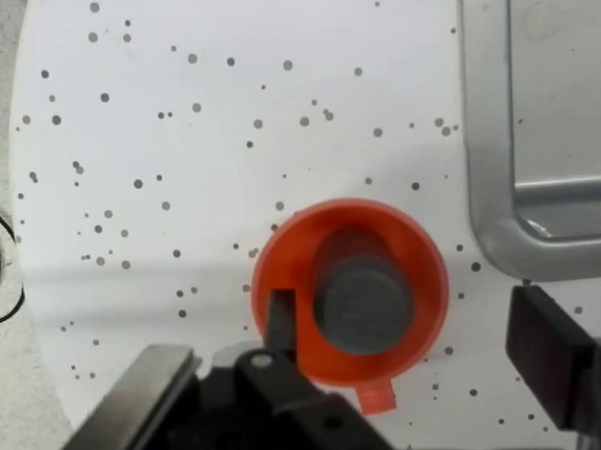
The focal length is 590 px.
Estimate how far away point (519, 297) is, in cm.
16.1
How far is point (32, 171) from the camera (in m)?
0.21
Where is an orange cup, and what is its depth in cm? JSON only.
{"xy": [431, 286], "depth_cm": 17.5}
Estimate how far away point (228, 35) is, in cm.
19.9
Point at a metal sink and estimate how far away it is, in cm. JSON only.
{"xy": [487, 166], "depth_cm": 20.2}
